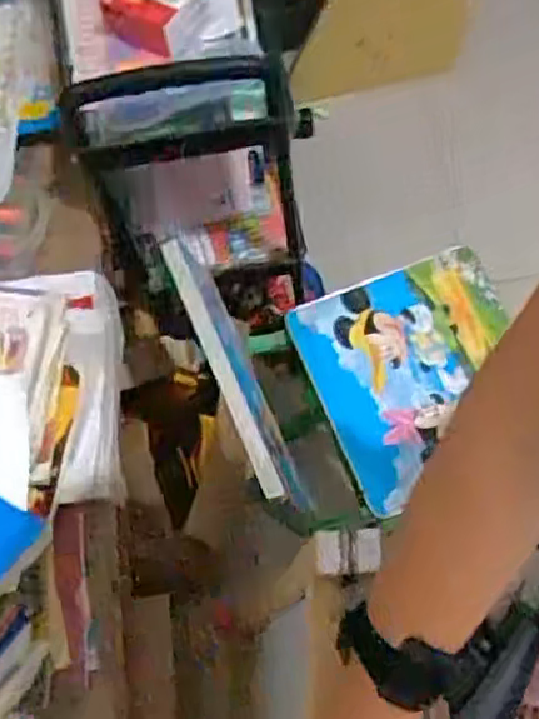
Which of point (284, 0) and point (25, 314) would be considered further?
point (284, 0)

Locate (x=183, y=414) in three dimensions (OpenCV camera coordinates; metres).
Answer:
(-0.116, 0.079, 1.152)

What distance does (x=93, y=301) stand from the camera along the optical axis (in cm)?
91.1

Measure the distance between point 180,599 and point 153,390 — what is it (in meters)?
0.322

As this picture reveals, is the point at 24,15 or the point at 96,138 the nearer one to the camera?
the point at 96,138

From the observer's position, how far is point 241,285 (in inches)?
52.01

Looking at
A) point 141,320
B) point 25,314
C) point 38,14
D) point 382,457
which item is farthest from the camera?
point 141,320

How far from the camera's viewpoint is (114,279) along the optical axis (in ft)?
3.791

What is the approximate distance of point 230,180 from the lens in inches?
46.02

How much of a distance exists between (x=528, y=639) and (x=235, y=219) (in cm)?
84.4

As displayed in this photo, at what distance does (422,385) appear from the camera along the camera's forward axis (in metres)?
1.010

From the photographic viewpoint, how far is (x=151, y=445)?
1.101m

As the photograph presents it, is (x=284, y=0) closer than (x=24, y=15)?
No

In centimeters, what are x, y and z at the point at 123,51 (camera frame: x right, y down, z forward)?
(-14.9, -32.0, 92.0)

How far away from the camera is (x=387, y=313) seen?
41.57 inches

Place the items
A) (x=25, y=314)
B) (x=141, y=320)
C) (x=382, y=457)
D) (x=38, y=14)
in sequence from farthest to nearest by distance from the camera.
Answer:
1. (x=141, y=320)
2. (x=38, y=14)
3. (x=382, y=457)
4. (x=25, y=314)

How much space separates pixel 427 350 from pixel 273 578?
0.347 meters

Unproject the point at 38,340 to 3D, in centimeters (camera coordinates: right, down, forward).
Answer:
(-21.3, -1.4, 80.1)

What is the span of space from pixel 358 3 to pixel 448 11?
10.88 inches

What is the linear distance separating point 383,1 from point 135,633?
117.3cm

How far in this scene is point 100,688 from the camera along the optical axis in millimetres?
796

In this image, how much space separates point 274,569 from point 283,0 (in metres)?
0.837

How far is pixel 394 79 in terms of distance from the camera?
1.723 m
